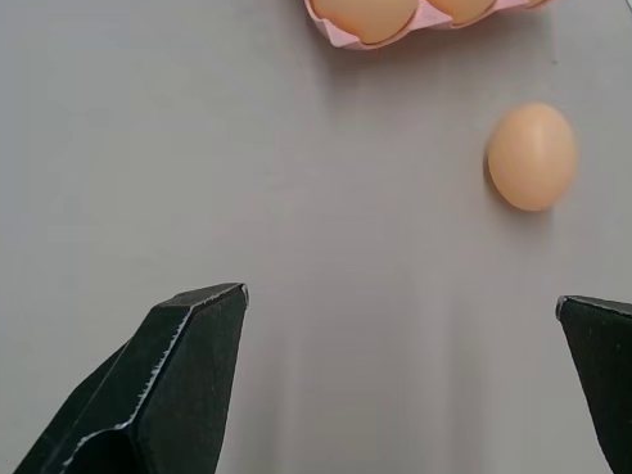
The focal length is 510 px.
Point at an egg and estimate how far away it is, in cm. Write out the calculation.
Position in the image: (532, 147)
Edges: (531, 104), (531, 211)
Size in pixels = 211 - 104 = 107 px
True size ≈ 4.7 cm
Depth = focal length * true size / size in pixels = 510 * 4.7 / 107 = 22.4 cm
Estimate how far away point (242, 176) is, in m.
0.201
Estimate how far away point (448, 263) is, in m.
0.221
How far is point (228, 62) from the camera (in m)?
0.211
